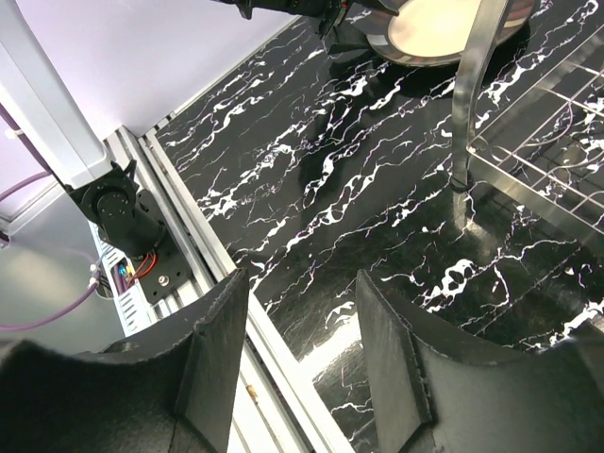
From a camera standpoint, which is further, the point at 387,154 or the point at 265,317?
the point at 387,154

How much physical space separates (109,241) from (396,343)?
0.465m

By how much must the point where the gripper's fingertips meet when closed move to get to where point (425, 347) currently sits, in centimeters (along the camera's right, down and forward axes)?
(2.5, 0.4, -7.7)

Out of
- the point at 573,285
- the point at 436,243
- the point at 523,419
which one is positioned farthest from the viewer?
the point at 436,243

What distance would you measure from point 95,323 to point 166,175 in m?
0.248

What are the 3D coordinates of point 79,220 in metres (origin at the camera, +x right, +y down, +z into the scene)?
(-0.388, -0.018, 0.629)

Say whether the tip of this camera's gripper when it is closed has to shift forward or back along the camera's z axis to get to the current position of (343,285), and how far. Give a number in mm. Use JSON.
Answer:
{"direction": "forward", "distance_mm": 259}

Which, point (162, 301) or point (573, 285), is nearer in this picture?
point (573, 285)

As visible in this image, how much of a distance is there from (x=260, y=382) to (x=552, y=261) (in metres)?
0.314

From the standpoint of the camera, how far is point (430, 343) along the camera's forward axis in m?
0.074

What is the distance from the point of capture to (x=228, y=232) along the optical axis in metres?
0.500

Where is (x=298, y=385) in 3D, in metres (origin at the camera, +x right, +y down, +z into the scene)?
(-0.007, 0.158, 0.375)

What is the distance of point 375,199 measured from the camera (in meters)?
0.444

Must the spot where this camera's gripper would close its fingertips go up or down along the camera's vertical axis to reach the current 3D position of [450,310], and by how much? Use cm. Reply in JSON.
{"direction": "down", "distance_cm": 5.8}

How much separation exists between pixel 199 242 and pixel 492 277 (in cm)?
36.4

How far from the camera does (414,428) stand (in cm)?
7.1

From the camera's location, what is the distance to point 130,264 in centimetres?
53.8

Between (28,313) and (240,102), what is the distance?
18.61 inches

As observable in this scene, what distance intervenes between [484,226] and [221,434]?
35.5cm

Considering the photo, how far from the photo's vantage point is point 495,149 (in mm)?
417

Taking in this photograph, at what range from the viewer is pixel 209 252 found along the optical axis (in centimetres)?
49.7

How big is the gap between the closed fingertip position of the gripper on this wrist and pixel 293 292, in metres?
0.281

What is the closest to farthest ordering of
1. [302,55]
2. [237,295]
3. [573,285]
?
[237,295] → [573,285] → [302,55]

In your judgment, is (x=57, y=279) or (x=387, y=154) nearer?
(x=387, y=154)

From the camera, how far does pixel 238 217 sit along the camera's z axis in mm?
506

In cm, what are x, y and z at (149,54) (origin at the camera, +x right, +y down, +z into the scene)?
(-28.4, -32.1, 66.6)

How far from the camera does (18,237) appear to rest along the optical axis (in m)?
0.671
